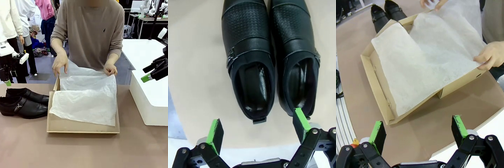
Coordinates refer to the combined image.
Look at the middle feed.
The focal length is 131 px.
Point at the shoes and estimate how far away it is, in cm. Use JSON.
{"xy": [249, 49], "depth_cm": 17.9}
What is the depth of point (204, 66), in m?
0.286
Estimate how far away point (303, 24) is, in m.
0.194
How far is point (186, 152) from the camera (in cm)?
8.7
